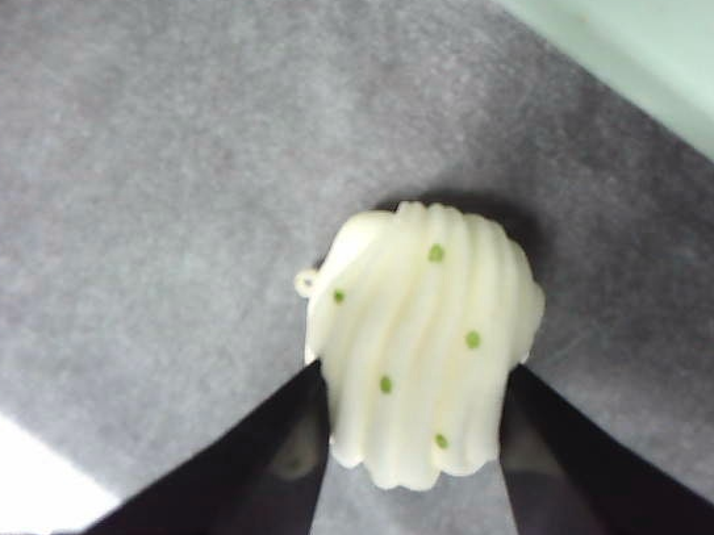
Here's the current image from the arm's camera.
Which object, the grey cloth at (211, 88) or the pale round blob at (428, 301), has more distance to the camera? the grey cloth
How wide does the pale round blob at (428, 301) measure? About 4 cm, judging by the image.
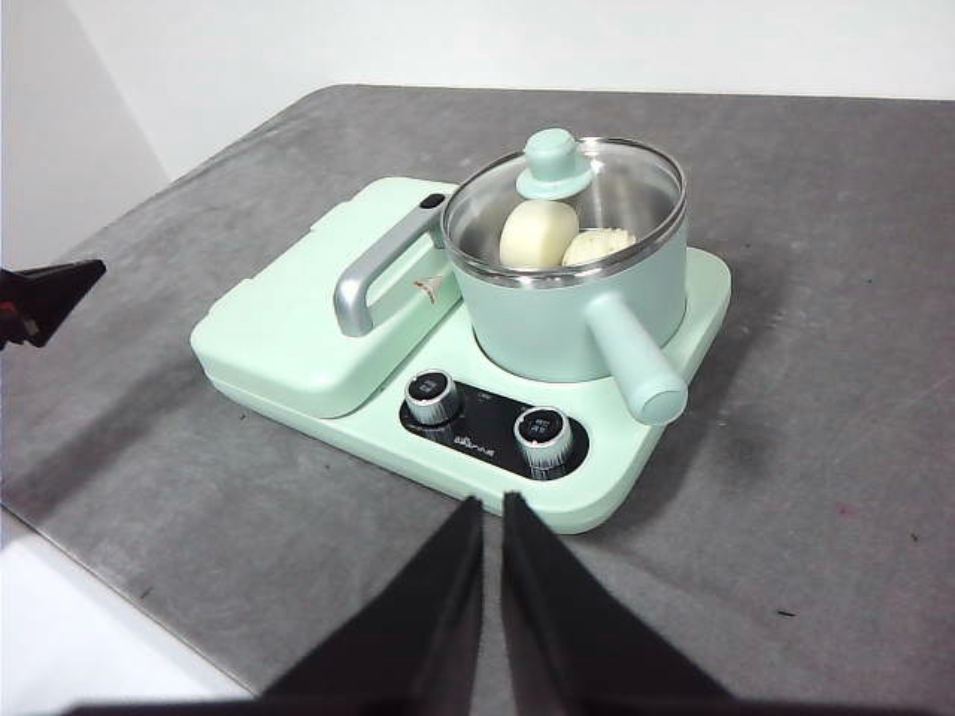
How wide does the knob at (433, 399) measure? About 3 cm, judging by the image.
